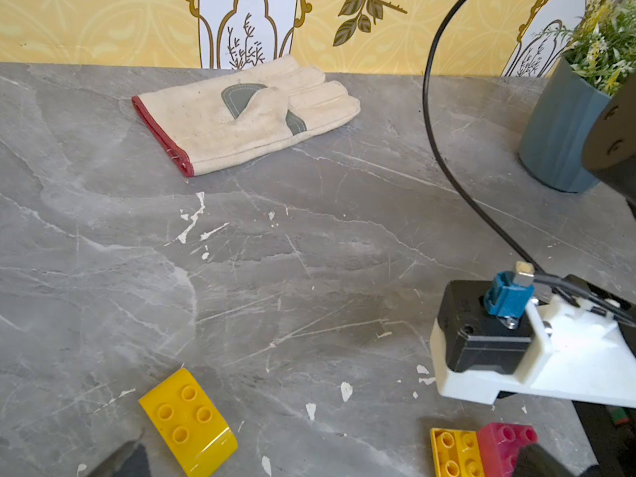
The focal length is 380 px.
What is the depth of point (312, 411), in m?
0.265
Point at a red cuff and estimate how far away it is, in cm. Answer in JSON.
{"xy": [178, 154], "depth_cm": 37.2}
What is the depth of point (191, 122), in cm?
40.8
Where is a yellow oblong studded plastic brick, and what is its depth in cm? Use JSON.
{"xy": [193, 427], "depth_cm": 22.5}
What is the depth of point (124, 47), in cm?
46.4
